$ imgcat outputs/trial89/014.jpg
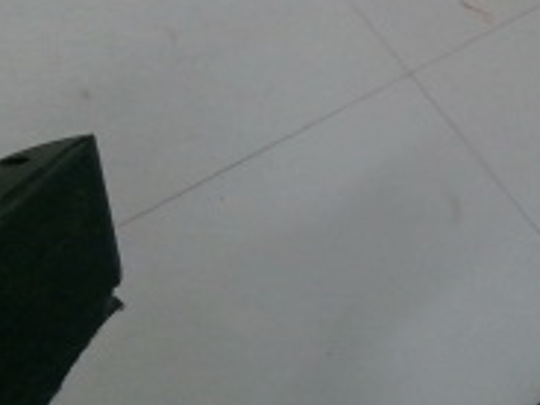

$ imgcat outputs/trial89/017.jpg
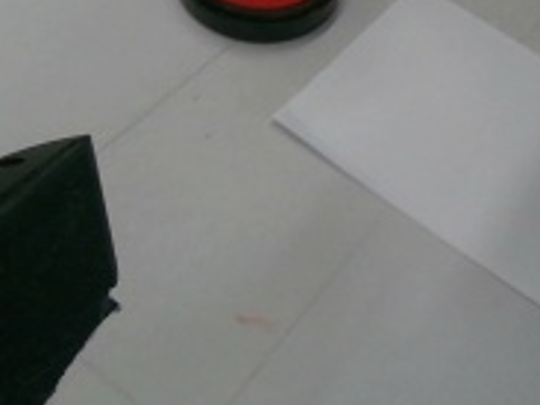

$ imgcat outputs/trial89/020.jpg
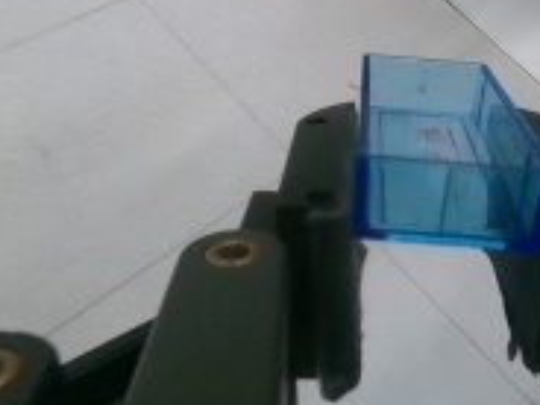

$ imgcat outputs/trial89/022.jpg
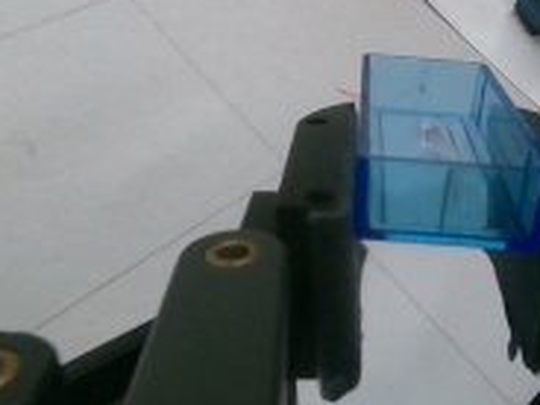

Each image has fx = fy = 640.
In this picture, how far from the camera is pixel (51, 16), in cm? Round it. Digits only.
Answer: 24
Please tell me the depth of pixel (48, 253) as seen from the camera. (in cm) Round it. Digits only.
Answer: 19
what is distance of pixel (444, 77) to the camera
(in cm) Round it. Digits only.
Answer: 13
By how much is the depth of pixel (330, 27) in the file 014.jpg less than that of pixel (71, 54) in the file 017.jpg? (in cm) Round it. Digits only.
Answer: 4
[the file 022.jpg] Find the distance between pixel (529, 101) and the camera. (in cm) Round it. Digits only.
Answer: 25
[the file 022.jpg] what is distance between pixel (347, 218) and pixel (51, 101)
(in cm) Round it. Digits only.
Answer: 16
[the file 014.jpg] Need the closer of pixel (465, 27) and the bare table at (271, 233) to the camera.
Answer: bare table at (271, 233)
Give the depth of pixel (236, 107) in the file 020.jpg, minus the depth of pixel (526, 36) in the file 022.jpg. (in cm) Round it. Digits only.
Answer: -4
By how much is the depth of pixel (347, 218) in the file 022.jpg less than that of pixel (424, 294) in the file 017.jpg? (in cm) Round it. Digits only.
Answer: 13
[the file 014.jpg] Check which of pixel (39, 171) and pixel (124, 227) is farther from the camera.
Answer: pixel (124, 227)
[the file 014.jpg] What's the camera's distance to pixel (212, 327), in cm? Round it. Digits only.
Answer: 18
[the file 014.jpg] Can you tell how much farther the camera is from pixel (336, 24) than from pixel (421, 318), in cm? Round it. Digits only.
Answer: 4
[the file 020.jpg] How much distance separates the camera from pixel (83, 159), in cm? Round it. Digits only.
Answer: 21
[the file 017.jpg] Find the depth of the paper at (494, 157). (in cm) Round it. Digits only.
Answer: 24
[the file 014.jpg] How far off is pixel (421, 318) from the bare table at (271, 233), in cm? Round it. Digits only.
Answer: 5
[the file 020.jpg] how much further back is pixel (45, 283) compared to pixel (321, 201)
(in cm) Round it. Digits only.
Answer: 10
